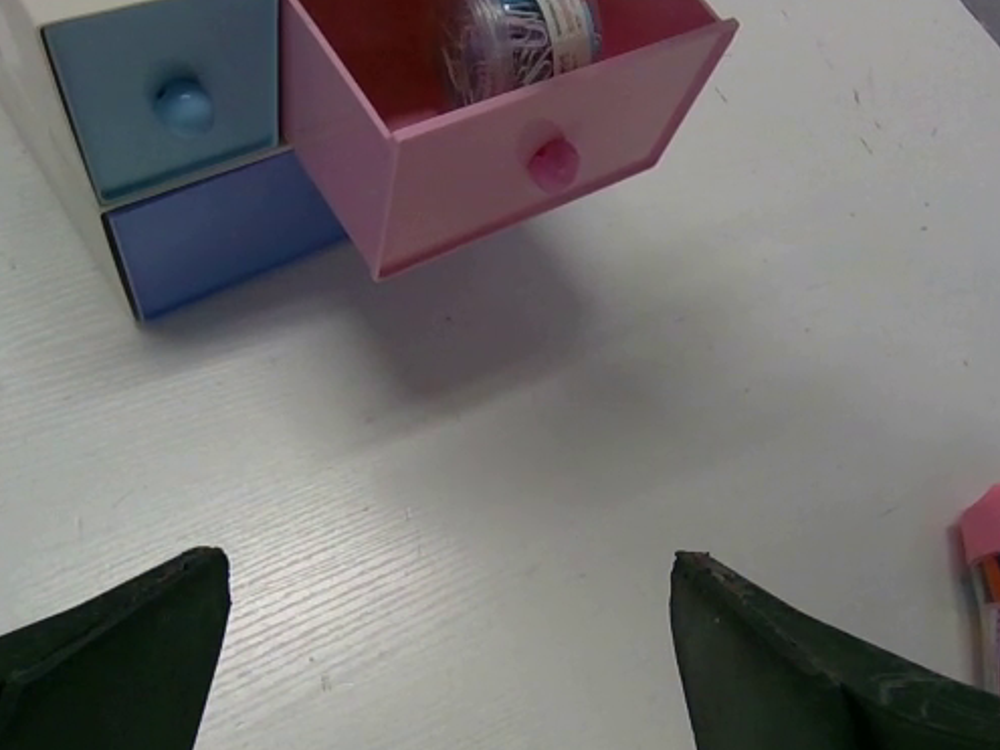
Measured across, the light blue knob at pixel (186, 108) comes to 1.9 centimeters.
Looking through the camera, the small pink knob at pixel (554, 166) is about 29.7 centimeters away.
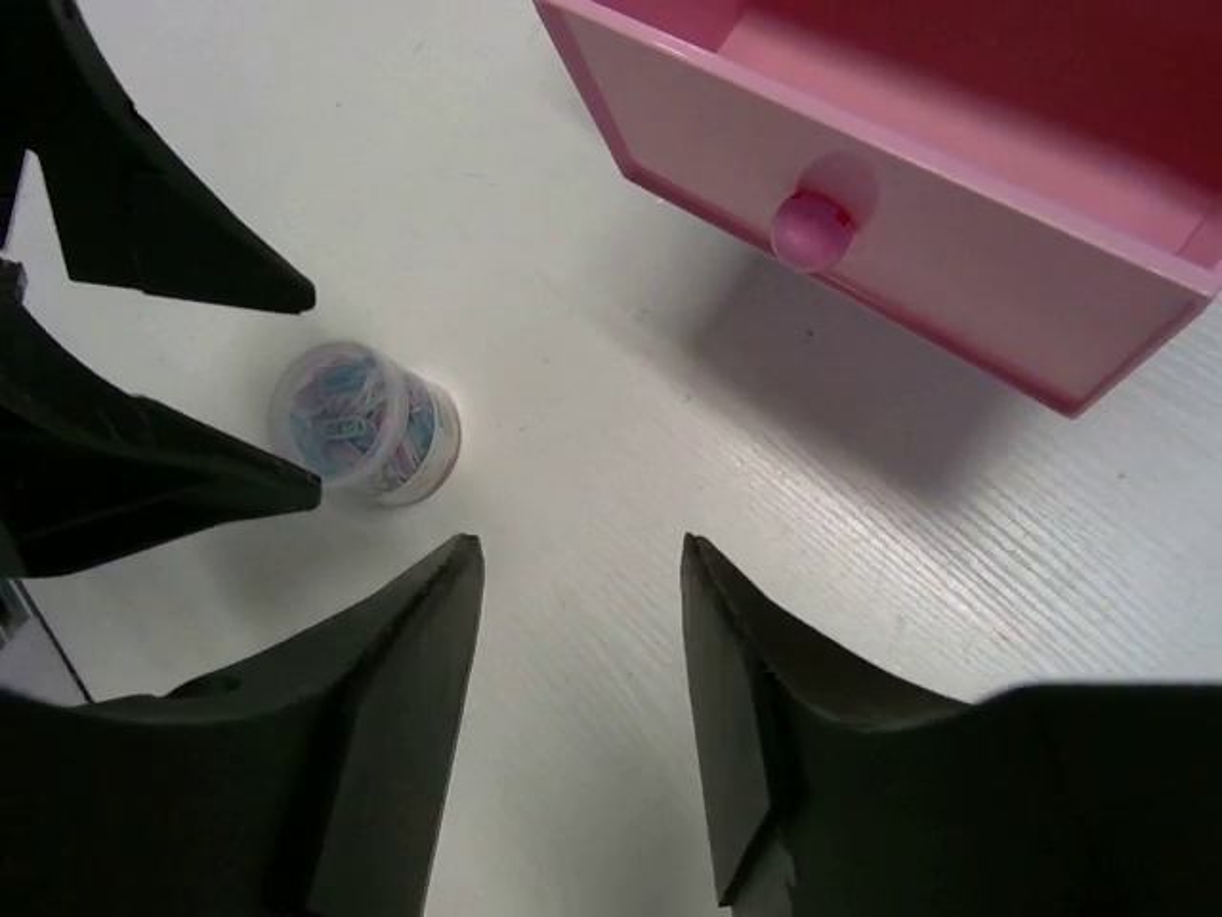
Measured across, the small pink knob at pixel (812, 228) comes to 1.9 centimeters.
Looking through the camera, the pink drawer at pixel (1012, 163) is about 20.3 centimeters away.
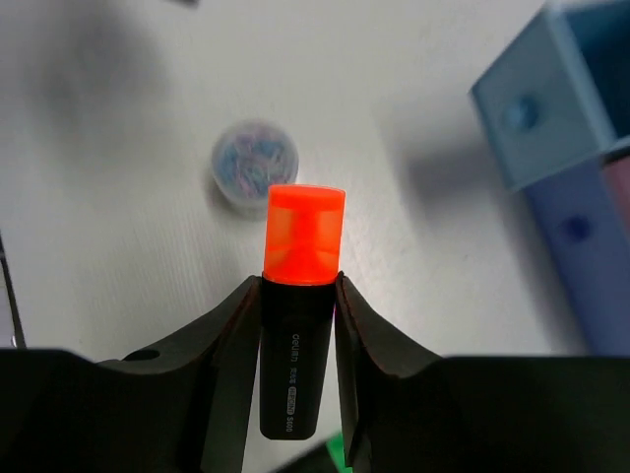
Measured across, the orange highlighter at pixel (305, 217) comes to 1.9 centimeters.
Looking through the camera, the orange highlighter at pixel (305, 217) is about 13.0 centimeters away.
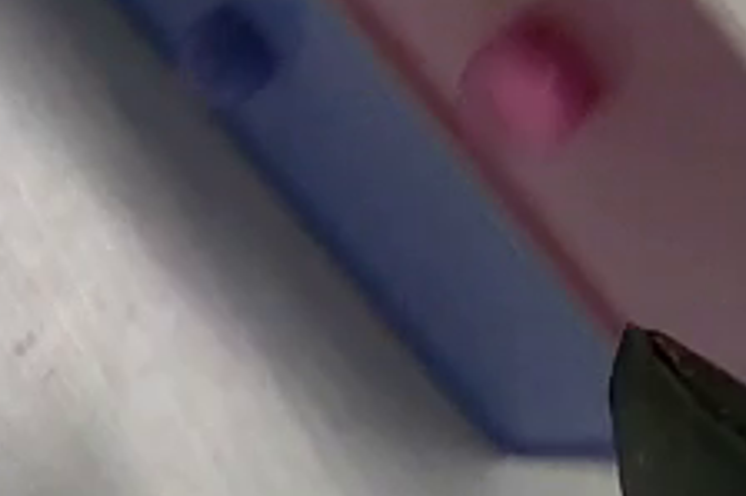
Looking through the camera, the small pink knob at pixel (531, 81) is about 18.1 centimeters away.
